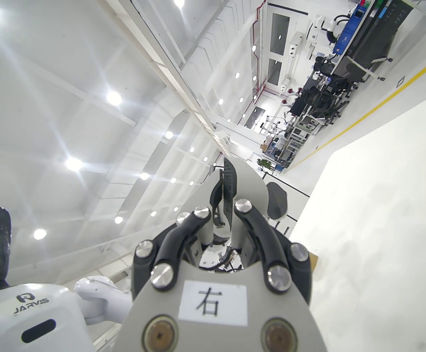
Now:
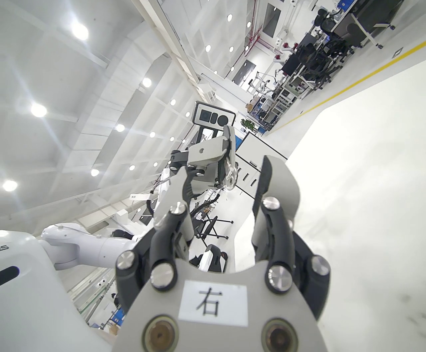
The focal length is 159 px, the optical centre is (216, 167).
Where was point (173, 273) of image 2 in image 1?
on the gripper
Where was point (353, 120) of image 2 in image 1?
[363, 163]
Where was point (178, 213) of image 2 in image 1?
moved
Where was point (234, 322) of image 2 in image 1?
on the gripper
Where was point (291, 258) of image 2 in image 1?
on the gripper
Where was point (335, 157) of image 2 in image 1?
[352, 200]
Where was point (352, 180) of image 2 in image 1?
[370, 224]
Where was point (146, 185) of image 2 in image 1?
hidden
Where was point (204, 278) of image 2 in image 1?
on the gripper
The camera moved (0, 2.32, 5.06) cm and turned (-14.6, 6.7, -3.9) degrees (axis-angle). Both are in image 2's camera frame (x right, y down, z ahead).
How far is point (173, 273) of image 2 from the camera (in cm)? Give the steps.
Same point in image 1: it moves with the camera, so can't triangulate
Depth by eye ≈ 6.7 cm
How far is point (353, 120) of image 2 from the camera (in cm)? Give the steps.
Same point in image 1: (363, 163)
Lens distortion: too large to triangulate
Depth by eye ≈ 37.1 cm
